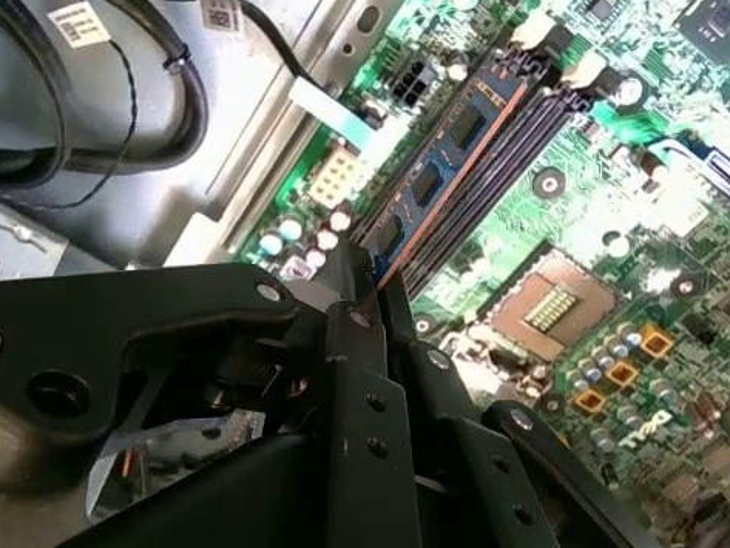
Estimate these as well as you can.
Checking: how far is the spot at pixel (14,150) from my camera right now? Roughly 8.4 inches.
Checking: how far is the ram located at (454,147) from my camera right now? Roughly 6.2 inches.
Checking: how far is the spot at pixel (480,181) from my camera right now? Roughly 8.7 inches.
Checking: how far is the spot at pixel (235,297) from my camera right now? Roughly 4.0 inches.
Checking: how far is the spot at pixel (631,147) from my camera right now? Roughly 8.7 inches.
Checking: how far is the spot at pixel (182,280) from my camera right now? Roughly 3.9 inches.
